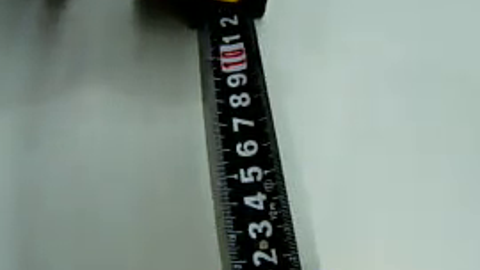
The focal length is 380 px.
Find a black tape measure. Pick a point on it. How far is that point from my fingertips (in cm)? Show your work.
Where the fingertips would meet: at (286, 266), depth: about 12.5 cm
Black tape measure: at (256, 228), depth: about 11.2 cm
Ahead = object depth - fingertip depth = 11.2 - 12.5 = -1.3 cm
Right of the fingertips: about -1.0 cm
Down from the fingertips: about -2.0 cm
Distance = sqrt(ahead^2 + right^2 + down^2) = sqrt((-1.3)^2 + (-1.0)^2 + (-2.0)^2) = 2.6 cm
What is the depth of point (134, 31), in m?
0.178
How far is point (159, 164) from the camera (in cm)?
14.8
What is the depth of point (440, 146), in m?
0.150
